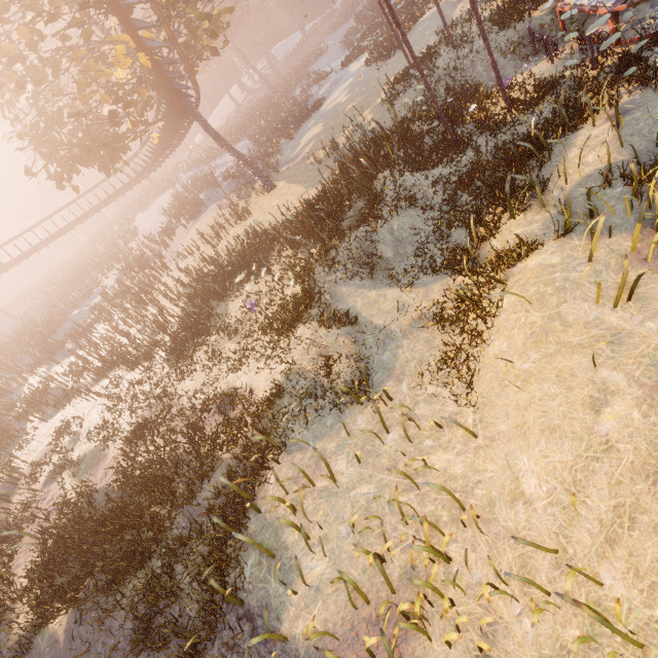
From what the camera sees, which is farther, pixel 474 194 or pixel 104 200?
pixel 104 200

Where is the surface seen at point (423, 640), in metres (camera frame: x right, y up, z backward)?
(1.44, -4.75, -5.02)

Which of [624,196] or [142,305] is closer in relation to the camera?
[624,196]

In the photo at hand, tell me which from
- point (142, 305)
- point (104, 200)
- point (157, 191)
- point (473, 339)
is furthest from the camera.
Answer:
point (157, 191)

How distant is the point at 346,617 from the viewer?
555 cm

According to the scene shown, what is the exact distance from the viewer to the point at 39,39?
13.9 m

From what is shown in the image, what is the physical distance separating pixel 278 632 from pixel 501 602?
371 cm

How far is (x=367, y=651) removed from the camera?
4773mm

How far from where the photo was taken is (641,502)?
14.3 feet

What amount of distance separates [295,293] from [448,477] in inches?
317

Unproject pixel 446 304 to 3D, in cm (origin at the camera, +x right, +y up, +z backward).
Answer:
(338, 69, -945)

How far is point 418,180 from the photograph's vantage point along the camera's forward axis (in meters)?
12.1

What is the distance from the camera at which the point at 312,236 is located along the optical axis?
14766mm

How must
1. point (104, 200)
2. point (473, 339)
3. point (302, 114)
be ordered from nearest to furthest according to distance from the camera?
point (473, 339) < point (302, 114) < point (104, 200)

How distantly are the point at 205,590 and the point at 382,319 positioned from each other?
7730 mm

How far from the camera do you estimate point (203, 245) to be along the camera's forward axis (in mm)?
22734

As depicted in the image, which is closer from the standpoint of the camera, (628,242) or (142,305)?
(628,242)

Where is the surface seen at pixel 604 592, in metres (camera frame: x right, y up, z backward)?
(3.60, -3.45, -4.30)

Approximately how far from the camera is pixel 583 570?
13.9 ft

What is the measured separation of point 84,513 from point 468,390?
12.1 m

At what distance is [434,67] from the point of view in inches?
668

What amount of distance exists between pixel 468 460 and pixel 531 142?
9784 millimetres

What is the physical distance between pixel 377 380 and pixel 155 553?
22.8ft
